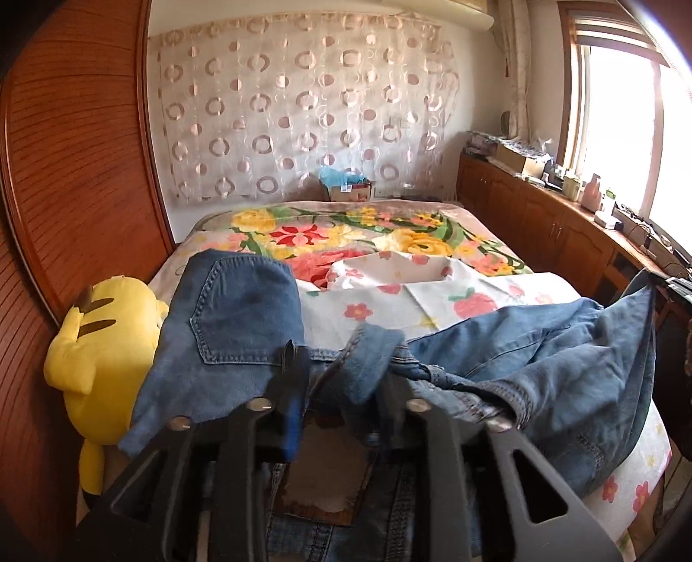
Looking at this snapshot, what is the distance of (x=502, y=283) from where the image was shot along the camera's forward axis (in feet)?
1.262

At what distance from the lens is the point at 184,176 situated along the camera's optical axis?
5.312 ft

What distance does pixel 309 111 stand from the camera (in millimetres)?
1516

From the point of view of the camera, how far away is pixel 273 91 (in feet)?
4.530

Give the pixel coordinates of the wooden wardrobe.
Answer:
(65,173)

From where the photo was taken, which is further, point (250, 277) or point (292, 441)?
point (250, 277)

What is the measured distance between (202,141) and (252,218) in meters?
0.984

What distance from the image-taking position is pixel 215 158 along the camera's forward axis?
1.593 metres

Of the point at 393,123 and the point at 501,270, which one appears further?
the point at 393,123

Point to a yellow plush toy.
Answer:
(99, 346)

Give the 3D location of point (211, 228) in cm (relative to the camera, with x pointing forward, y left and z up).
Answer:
(107.5, 57.5, 27.8)

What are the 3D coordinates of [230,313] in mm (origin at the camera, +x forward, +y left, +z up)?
(257, 112, -23)

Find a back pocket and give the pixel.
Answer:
(242, 306)

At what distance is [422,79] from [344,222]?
1.394 meters

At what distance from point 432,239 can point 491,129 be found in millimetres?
1581

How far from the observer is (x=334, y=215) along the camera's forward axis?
3.953 feet

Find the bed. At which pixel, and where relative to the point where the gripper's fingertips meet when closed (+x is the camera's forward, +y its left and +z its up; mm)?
(388,298), offset (222, -64, 25)

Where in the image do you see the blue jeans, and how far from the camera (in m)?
[531,346], 0.247 m

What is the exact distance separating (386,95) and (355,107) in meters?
0.244

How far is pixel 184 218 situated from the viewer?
1.810 metres

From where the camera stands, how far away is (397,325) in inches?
12.40

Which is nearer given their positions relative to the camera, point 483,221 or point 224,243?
point 224,243
